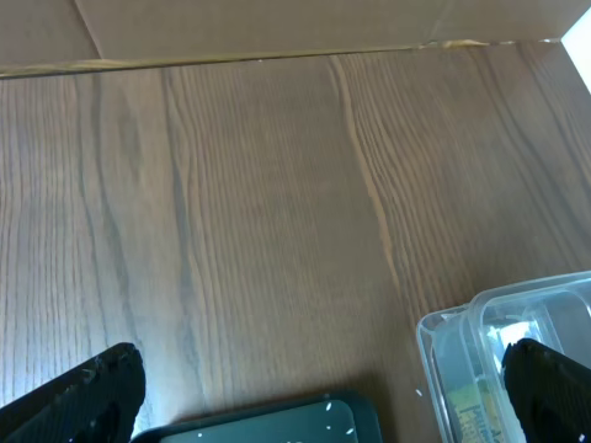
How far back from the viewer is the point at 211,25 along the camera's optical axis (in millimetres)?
415

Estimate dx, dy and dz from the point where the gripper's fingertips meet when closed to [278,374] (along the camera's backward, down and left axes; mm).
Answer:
(-249, 98, 19)

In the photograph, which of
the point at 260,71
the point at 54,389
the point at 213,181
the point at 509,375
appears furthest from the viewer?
the point at 260,71

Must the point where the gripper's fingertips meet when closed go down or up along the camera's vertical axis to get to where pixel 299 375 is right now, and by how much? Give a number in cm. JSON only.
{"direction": "down", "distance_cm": 10.0}

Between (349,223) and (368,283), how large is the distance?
0.209 feet

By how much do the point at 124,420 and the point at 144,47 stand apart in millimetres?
421

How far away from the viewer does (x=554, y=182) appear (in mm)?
452

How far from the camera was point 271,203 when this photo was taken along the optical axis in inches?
15.84

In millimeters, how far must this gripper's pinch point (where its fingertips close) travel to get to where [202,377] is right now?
273

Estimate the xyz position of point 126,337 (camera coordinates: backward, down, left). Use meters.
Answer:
(-0.343, 0.098, 0.141)

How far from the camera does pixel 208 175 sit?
1.334ft

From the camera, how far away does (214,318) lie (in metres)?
0.356

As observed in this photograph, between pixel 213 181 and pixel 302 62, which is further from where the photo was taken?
pixel 302 62

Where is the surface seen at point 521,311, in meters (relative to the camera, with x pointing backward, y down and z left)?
(-0.350, 0.083, -0.206)

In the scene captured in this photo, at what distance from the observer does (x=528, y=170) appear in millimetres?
454

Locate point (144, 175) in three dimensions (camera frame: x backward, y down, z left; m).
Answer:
(-0.400, -0.045, 0.147)

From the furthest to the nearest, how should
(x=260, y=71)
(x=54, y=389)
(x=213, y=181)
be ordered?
1. (x=260, y=71)
2. (x=213, y=181)
3. (x=54, y=389)

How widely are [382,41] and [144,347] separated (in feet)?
1.389

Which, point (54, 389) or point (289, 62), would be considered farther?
point (289, 62)

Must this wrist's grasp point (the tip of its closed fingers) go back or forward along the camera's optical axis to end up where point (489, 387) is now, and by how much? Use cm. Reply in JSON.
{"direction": "forward", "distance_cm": 17.0}

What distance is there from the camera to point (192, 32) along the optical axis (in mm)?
420

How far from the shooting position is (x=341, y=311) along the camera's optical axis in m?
0.369

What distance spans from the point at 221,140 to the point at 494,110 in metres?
0.335

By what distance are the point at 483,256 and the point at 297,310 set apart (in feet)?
0.667

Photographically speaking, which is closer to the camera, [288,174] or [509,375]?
[509,375]

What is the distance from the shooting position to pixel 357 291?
378mm

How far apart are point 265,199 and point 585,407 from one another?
13.82 inches
